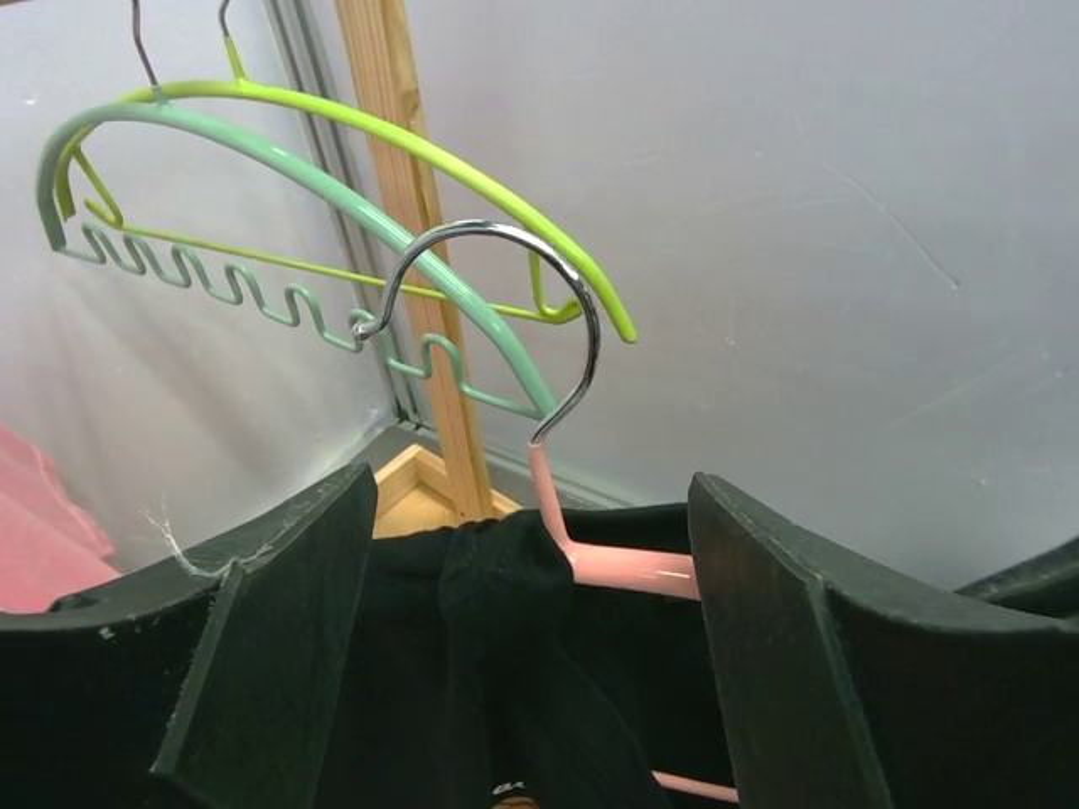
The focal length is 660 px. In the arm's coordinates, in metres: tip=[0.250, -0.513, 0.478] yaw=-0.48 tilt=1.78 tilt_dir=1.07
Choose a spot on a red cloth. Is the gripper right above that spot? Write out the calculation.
Red cloth: pixel (54, 546)
Going straight down, the gripper lands at: (535, 517)
Error right in the image ≈ -0.318 m
Error up in the image ≈ 0.156 m, ignoring height (the point only appears below the landing spot because of the viewpoint)
Image right, in the arm's axes = (cos(yaw), sin(yaw)) = (cos(-0.48), sin(-0.48)) = (0.887, -0.462)
Image up, in the arm's axes = (-sin(yaw), cos(yaw)) = (0.462, 0.887)
Move = error right × image right + error up × image up = -0.318 × (0.887, -0.462) + 0.156 × (0.462, 0.887) = (-0.210, 0.285) m
Target = tip + move = (0.250, -0.513) + (-0.210, 0.285) = (0.040, -0.228) m
Distance to move = √((-0.210)² + 0.285²) = 0.354 m
Lined up (within 0.02 m)? 0.354 ≥ 0.02, so no
